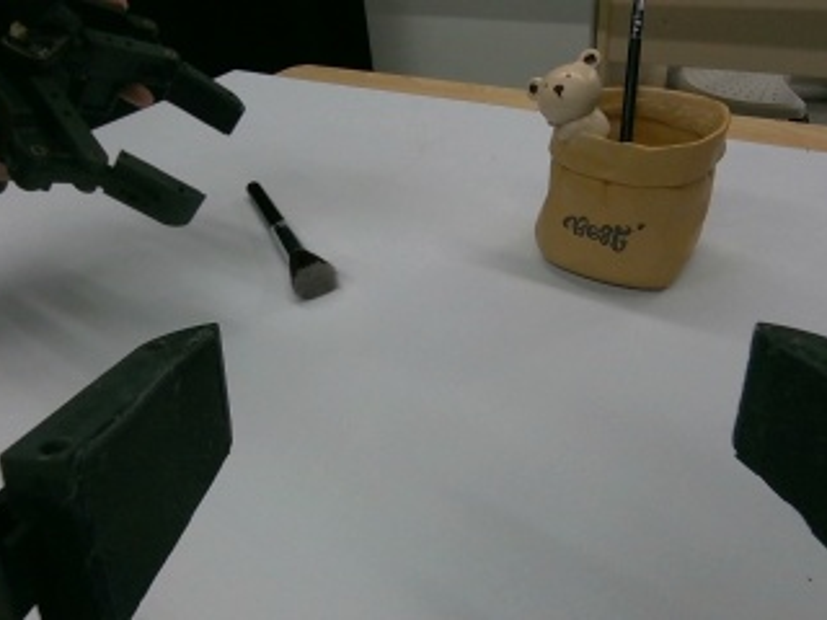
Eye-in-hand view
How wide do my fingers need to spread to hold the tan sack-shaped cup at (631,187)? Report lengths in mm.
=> roughly 72 mm
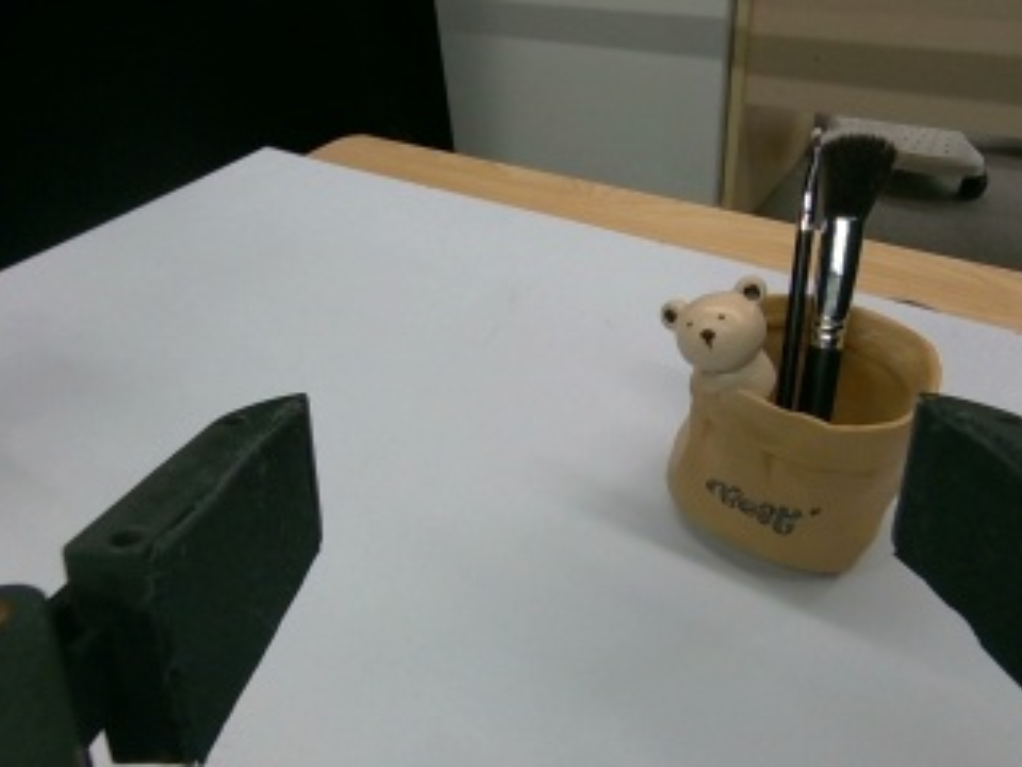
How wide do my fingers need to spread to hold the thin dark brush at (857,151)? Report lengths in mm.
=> roughly 21 mm
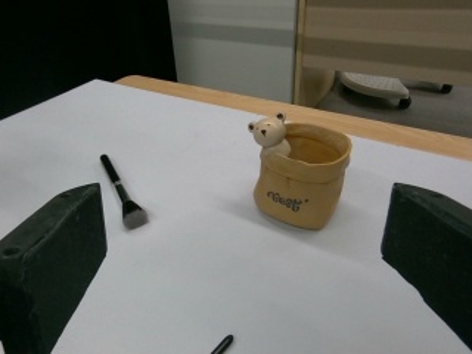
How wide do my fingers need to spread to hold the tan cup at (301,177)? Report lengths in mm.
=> roughly 71 mm
